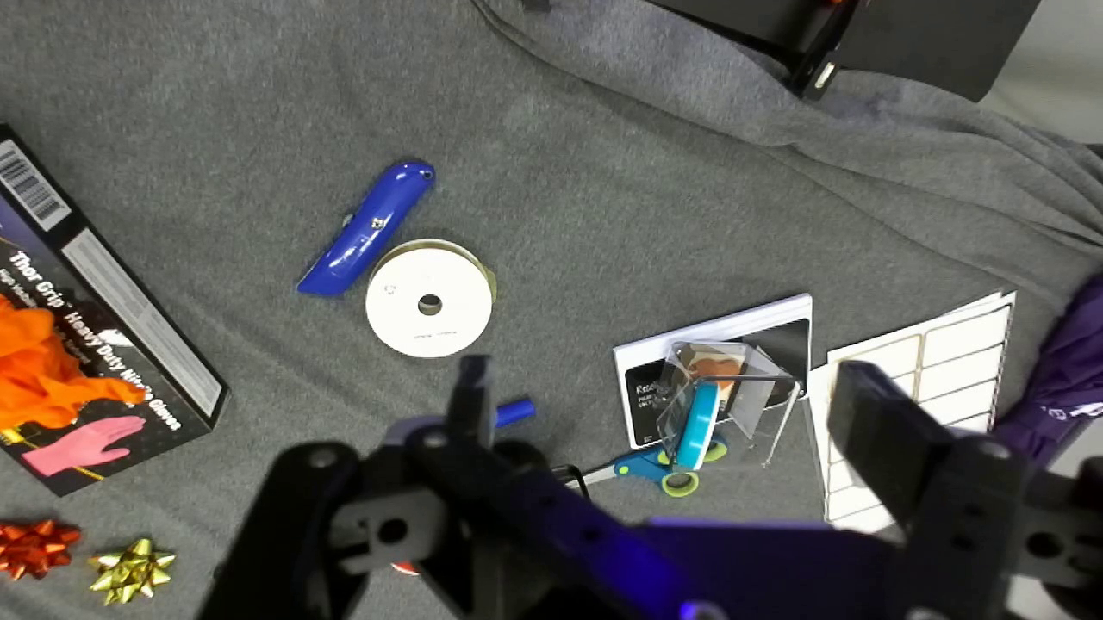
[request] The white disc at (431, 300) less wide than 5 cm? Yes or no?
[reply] No.
